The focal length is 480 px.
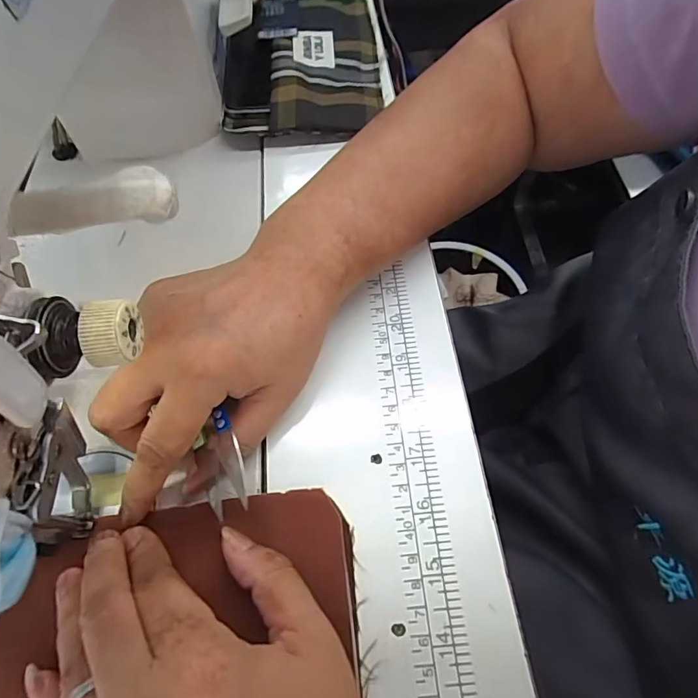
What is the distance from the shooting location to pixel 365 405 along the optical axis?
0.840 feet

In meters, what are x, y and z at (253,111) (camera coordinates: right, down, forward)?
(-0.075, -0.185, 0.348)

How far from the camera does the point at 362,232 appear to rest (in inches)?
9.71

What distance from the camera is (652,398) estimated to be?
222 millimetres

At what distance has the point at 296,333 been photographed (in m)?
0.228

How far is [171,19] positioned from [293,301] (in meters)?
0.206

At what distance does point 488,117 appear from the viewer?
0.903 feet

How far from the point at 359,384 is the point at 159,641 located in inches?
5.51

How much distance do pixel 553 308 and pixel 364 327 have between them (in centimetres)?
24.9

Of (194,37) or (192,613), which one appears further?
(194,37)

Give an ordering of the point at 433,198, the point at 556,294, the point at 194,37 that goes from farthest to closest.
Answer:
the point at 556,294 > the point at 194,37 > the point at 433,198

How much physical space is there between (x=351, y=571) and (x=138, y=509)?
10.1 cm

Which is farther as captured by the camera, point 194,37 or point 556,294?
point 556,294

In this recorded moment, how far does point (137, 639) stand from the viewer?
0.172 m

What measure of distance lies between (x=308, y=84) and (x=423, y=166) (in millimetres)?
153

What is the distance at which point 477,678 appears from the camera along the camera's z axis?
0.207 m

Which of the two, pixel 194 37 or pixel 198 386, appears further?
pixel 194 37

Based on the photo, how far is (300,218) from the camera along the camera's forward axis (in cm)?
24.6

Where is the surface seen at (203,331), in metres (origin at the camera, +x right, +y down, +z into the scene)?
(-0.065, -0.009, 0.209)

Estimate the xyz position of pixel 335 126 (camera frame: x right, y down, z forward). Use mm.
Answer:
(-11, -167, 340)

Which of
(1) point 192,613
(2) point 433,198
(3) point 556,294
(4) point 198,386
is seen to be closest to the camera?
(1) point 192,613

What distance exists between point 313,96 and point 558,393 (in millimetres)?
290

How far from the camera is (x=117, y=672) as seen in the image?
0.163 metres
